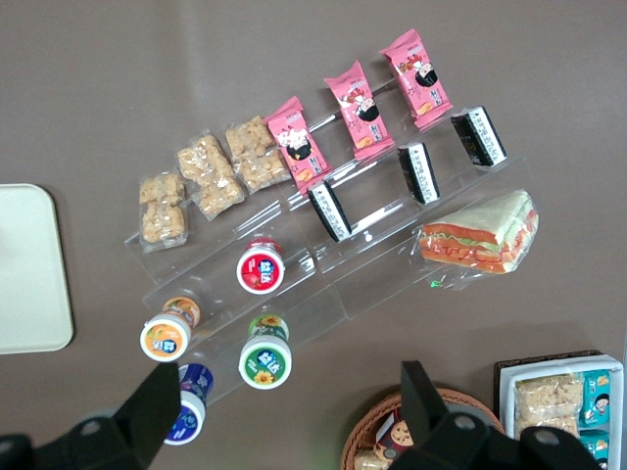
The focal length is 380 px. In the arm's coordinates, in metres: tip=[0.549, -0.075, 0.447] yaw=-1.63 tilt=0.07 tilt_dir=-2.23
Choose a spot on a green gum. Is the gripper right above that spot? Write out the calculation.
Green gum: at (265, 361)
Spot straight below the gripper: (297, 222)
Gap right in the image ≈ -0.035 m
Gap up in the image ≈ -0.116 m
Image right, in the arm's axes = (cos(yaw), sin(yaw)) = (cos(-1.63), sin(-1.63)) = (-0.059, -0.998)
Image up, in the arm's axes = (-sin(yaw), cos(yaw)) = (0.998, -0.059)
Move = gap right * image right + gap up * image up = -0.035 * (-0.059, -0.998) + (-0.116) * (0.998, -0.059) = (-0.114, 0.042) m
New position = tip + move = (0.549, -0.075) + (-0.114, 0.042) = (0.435, -0.033) m
Distance to move = sqrt((-0.114)^2 + 0.042^2) = 0.121 m
Lined up (within 0.02 m)? 0.121 >= 0.02, so no
